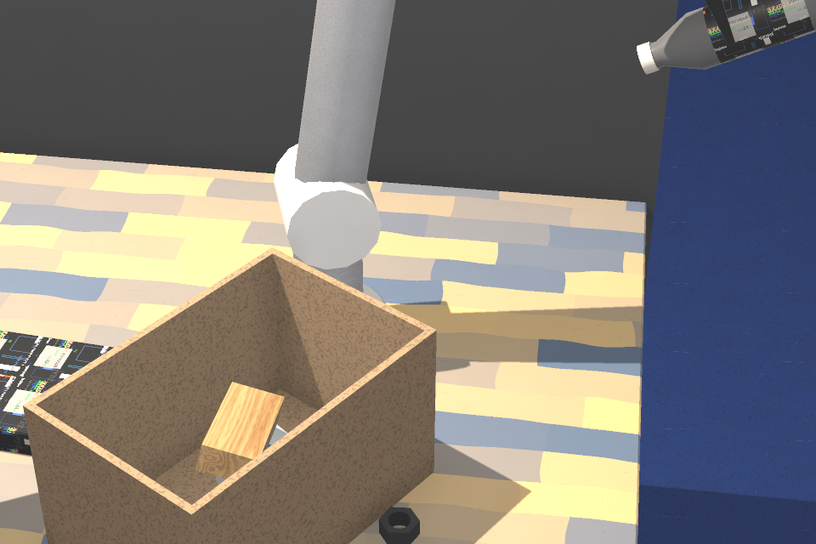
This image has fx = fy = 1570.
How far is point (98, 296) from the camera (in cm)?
171.6
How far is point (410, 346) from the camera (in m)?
1.37
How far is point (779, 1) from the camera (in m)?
1.50
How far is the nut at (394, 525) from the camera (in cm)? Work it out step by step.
Actual size ≈ 3.6 cm
Opposite edges: (379, 525), (419, 525)
Size in pixels = 419 − 379 = 40 px
Depth = focal length × actual size / size in pixels = 1570 × 3.6 / 40 = 141.3 cm
